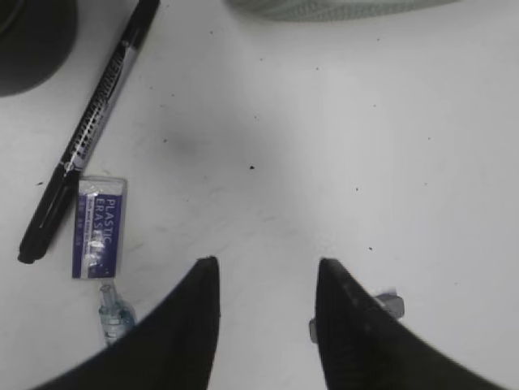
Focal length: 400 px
sideways alignment to the marker at (93, 129) = 8 cm left
tool tip to the marker at (93, 129) along axis = 9 cm
